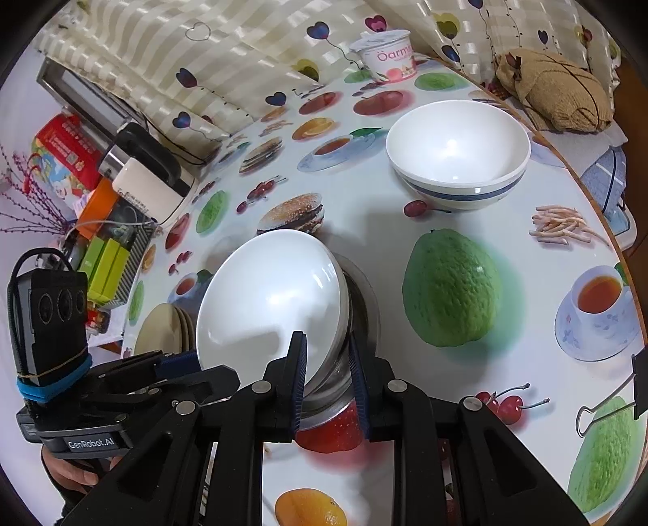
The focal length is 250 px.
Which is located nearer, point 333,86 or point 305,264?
point 305,264

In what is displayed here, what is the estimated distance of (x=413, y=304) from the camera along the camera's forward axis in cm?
17.0

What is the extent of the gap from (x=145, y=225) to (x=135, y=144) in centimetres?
28.2

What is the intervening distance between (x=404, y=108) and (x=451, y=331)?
30.1 centimetres

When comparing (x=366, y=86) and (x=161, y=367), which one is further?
(x=366, y=86)

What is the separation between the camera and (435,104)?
0.163 meters

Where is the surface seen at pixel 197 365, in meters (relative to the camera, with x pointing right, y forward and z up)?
(-0.095, 0.161, -0.068)

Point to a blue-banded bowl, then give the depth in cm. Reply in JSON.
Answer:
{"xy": [458, 154], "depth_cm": 17.7}

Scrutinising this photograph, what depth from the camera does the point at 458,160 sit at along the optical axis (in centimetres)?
18.0

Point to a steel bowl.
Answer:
[365,300]

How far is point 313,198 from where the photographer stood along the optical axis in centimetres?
27.4

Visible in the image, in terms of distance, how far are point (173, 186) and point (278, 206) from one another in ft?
1.052

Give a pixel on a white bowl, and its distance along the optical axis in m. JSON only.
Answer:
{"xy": [271, 300], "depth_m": 0.188}

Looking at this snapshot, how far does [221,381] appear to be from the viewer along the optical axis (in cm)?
12.3

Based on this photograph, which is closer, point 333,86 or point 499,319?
point 499,319

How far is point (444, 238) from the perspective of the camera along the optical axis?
0.179m

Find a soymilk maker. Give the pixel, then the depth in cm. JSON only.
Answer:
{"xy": [142, 170], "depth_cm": 37.8}

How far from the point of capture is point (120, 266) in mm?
494

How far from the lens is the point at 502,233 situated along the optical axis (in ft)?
0.505

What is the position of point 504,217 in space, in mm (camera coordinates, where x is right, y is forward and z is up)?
(145, 157, 46)

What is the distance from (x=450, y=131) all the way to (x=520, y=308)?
6.04 inches
